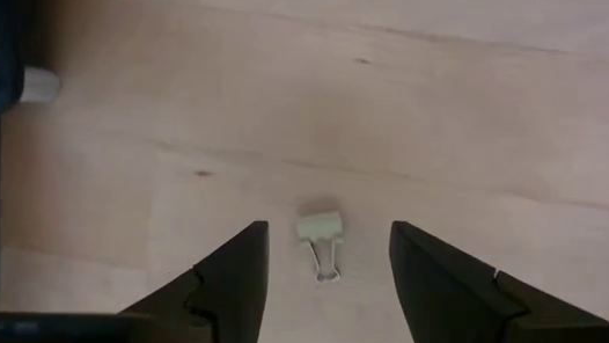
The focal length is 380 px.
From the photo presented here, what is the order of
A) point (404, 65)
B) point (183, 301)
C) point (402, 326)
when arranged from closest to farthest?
point (183, 301), point (402, 326), point (404, 65)

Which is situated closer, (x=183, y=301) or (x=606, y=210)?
(x=183, y=301)

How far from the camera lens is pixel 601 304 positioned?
138mm

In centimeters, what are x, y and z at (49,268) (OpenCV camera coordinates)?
(-9.8, 3.7, 13.8)

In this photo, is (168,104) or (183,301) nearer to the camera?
(183,301)

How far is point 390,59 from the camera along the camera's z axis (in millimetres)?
124

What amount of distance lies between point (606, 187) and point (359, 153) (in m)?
0.084

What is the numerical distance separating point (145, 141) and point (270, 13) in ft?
0.202

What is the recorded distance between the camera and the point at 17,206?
0.439 feet

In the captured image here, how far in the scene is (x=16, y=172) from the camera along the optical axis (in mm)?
132

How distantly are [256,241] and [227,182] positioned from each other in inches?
2.01

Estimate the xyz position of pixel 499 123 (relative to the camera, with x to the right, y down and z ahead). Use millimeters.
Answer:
(65, -16, 127)

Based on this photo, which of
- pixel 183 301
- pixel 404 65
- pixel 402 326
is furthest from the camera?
pixel 404 65

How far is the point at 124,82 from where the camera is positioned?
0.126 metres

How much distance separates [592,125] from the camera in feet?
0.417

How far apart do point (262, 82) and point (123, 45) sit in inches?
1.94

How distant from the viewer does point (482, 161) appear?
5.10 inches

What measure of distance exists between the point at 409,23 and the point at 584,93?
0.061 metres

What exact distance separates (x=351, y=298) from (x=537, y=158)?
80 millimetres

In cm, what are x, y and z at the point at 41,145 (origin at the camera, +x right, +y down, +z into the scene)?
(-9.5, -0.9, 13.0)

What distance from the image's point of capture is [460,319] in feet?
0.207

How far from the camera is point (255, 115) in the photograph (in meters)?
0.128
